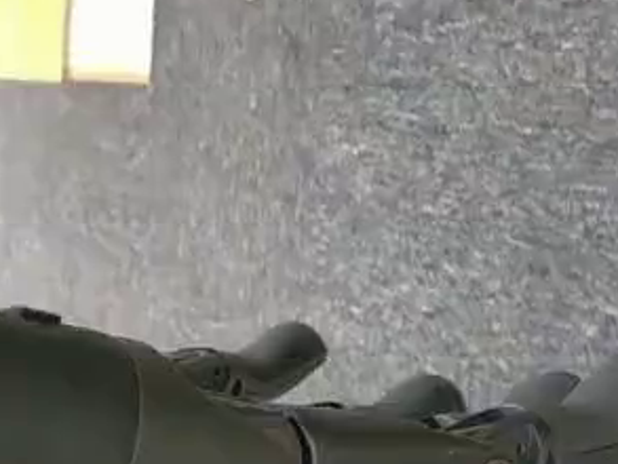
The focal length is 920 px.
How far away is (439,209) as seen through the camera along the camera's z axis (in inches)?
35.18

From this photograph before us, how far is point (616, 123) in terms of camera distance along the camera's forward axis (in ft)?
2.344

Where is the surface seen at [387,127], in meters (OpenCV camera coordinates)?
(0.084, -0.110, 0.953)

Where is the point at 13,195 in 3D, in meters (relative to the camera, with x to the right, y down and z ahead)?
(-0.586, -0.078, 1.918)

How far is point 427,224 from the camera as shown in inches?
35.85

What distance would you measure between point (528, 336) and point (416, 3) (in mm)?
349

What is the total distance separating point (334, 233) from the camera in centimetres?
104.0

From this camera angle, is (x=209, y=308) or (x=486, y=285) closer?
(x=486, y=285)

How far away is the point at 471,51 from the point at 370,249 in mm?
254

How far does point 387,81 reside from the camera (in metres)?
0.948

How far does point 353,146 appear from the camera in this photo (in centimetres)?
100.1

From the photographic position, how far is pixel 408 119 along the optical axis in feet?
3.028

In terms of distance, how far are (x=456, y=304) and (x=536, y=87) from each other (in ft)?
0.754

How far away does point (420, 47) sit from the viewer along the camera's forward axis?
90.0 cm

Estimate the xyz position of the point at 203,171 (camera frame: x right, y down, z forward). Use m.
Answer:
(-0.140, -0.084, 1.279)

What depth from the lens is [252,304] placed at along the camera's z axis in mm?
1198

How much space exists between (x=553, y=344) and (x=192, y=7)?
2.417 feet

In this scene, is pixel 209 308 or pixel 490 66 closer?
pixel 490 66

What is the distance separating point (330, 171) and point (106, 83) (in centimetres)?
61.7

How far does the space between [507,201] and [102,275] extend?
3.014ft
